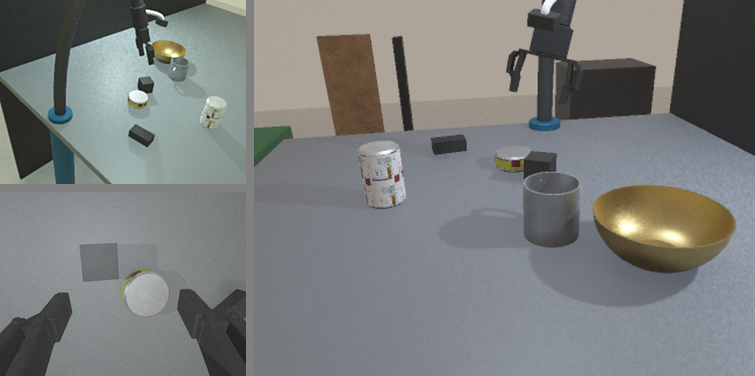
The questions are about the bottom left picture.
<question>Would the tool's pointing direction hit within 3 cm of the can at 145,292? Reply YES or NO.</question>
<answer>NO.</answer>
<question>Before grasping the box at 233,303, what lateral and vertical alignment move is needed, in centimeters? Digits only. Positive means left and down.</question>
<answer>-22.3, 11.1</answer>
<question>Could you estimate how far the can at 145,292 is from the camera, in centimeters? Digits only.</question>
<answer>28.5</answer>
<question>Along the direction of approach, how far does the box at 233,303 lie ahead of the tips, in centimeters? Digits only.</question>
<answer>15.9</answer>
